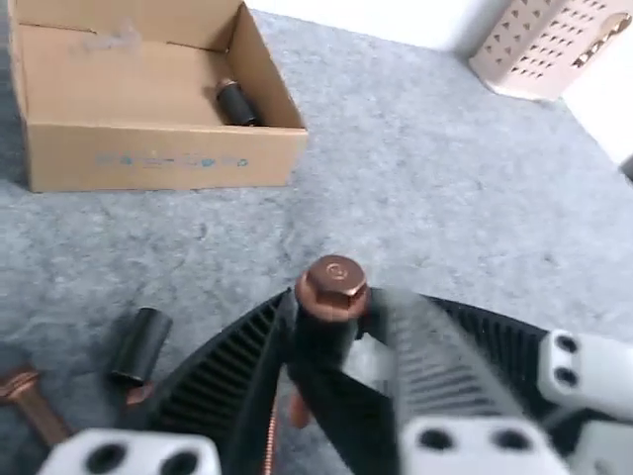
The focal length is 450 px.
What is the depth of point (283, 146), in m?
0.28
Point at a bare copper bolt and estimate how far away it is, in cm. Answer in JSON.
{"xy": [24, 395], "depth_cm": 17.7}
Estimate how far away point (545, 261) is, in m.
0.39
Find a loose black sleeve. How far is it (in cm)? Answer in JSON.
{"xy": [138, 344], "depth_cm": 20.1}
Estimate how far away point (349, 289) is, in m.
0.11
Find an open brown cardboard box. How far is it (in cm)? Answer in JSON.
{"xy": [148, 164], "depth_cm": 24.7}
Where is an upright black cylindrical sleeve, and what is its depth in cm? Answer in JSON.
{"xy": [318, 342], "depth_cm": 11.6}
